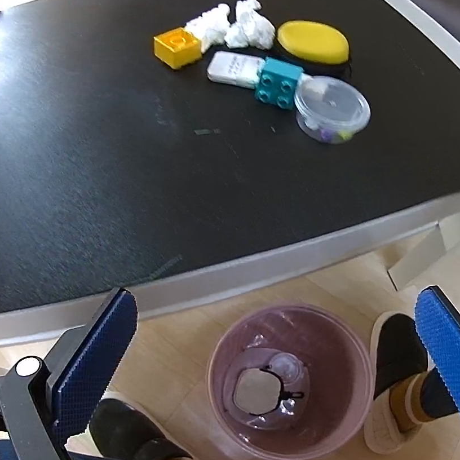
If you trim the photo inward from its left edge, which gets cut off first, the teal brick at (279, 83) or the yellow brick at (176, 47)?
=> The yellow brick.
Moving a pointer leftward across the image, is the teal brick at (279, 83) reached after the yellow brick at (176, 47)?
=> No.
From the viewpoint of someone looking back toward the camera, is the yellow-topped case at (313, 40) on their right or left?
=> Left.
